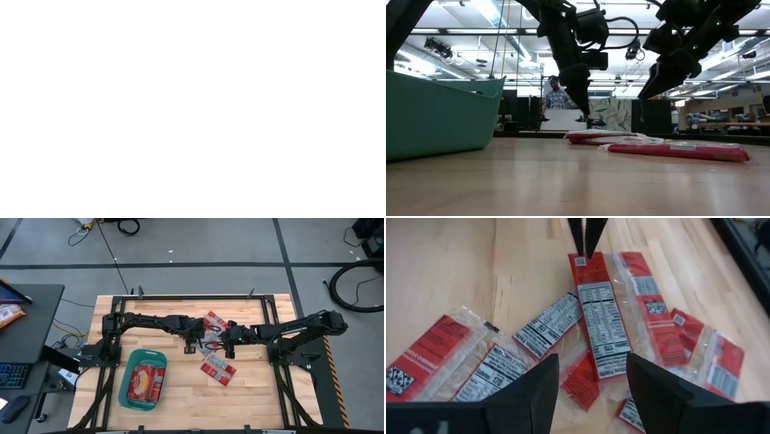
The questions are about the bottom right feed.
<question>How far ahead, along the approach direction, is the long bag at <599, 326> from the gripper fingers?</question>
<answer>10cm.</answer>
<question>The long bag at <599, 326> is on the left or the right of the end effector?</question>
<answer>Right.</answer>
